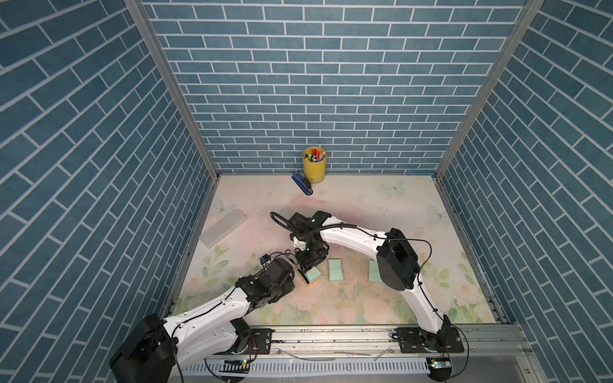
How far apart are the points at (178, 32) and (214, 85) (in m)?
0.185
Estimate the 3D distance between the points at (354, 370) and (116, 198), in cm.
85.3
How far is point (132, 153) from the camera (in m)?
0.718
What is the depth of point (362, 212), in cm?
108.6
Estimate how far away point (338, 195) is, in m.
1.144
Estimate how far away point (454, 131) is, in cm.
107.9
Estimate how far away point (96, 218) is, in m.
0.600
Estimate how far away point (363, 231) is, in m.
0.604
